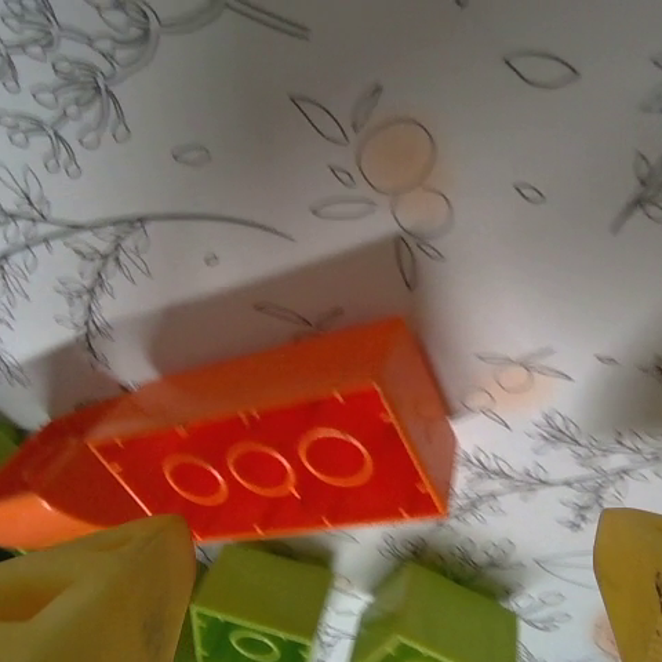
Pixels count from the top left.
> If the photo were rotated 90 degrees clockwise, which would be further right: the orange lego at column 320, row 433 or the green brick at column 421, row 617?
the orange lego
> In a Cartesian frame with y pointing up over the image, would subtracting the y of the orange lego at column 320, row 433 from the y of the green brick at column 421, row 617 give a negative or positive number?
negative
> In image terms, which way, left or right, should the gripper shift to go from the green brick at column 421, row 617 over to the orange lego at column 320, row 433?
left
